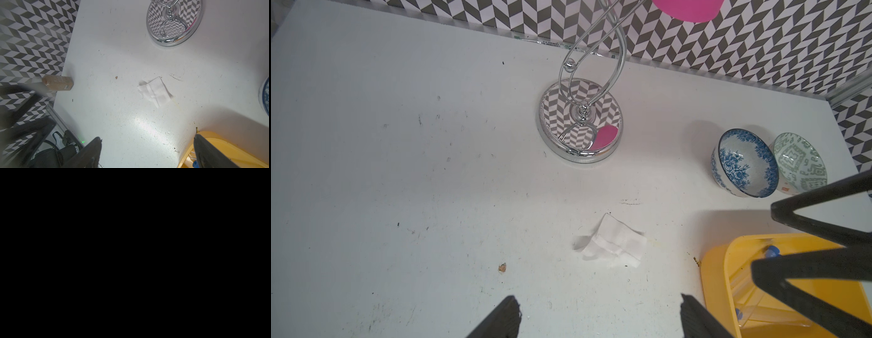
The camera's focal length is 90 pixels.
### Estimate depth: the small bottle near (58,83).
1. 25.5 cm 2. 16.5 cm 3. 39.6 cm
3. 39.6 cm

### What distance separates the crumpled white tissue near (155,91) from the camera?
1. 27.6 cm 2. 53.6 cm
1. 27.6 cm

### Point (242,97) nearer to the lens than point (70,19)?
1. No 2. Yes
2. Yes

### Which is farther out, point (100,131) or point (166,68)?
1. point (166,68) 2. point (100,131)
2. point (100,131)

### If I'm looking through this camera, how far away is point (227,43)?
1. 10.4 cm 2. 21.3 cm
2. 21.3 cm

